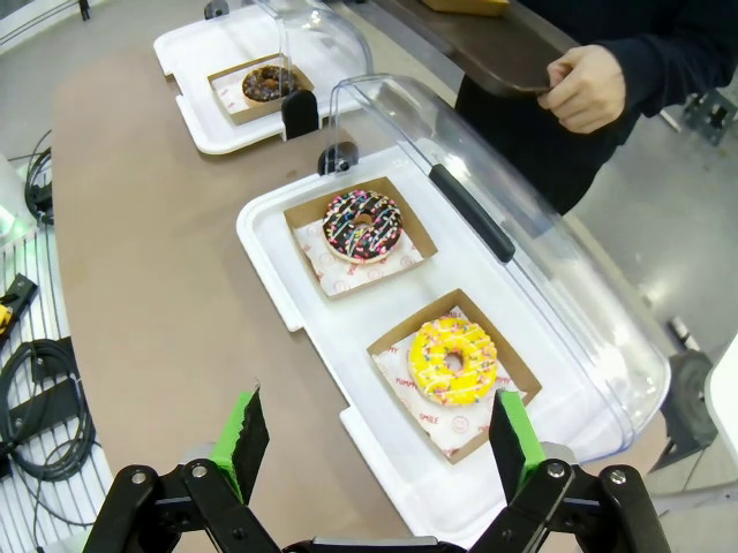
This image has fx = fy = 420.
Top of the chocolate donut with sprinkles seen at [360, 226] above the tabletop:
0.043 m.
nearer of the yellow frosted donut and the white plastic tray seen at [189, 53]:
The yellow frosted donut.
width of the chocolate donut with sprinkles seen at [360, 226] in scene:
0.090 m.
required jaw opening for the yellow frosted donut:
0.090 m.
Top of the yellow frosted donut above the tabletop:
0.041 m.
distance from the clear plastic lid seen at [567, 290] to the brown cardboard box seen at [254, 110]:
0.512 m.
